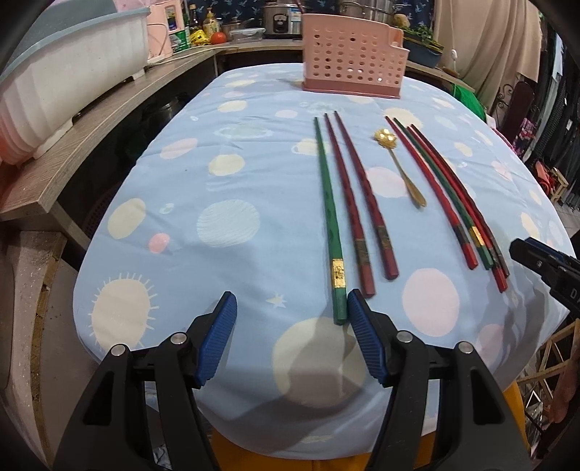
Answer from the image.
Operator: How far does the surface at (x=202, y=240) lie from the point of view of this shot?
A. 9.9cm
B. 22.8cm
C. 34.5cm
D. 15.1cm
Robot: D. 15.1cm
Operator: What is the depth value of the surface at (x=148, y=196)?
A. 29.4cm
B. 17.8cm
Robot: B. 17.8cm
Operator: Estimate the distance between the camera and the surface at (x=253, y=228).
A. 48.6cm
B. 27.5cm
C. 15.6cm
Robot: C. 15.6cm
